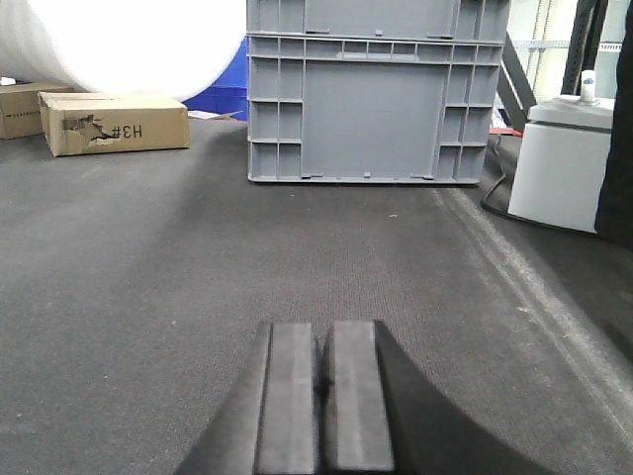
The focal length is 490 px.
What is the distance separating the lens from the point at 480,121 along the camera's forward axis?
2.598ft

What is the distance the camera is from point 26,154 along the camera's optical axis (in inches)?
35.95

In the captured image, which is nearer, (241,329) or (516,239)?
(241,329)

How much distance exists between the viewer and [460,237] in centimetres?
61.9

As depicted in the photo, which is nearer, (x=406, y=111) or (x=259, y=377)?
(x=259, y=377)

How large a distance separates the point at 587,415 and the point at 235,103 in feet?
4.559

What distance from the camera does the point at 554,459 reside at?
294 mm

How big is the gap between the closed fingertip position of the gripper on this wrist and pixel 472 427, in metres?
0.050

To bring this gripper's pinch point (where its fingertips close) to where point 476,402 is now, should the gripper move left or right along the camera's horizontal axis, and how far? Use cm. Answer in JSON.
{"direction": "right", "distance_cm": 11.0}

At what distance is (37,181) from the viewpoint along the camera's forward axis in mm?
772

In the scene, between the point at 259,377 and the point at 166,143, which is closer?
the point at 259,377

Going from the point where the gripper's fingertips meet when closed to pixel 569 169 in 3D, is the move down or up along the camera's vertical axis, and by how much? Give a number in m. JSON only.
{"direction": "up", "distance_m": 0.095}

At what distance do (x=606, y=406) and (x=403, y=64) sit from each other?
0.559 meters

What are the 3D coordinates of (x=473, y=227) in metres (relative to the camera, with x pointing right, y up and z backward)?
(0.209, -0.008, -0.656)

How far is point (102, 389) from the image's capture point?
340 mm

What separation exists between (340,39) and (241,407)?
71.7cm

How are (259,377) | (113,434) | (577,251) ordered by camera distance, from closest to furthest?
(259,377) < (113,434) < (577,251)

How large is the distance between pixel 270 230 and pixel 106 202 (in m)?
0.256

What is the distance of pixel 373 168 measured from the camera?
2.660 feet

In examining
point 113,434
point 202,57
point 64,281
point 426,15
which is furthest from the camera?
point 202,57

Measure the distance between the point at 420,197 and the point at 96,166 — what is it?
564 mm

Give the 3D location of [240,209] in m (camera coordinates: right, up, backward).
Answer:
(-0.108, 0.017, -0.696)

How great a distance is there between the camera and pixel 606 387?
1.181 feet

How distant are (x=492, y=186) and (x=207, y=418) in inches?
25.98

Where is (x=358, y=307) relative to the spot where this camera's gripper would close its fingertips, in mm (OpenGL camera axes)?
(39, -50, -334)

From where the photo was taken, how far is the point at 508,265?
1.806 feet

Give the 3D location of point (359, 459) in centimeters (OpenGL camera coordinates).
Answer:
(0.8, -4.5, -9.2)
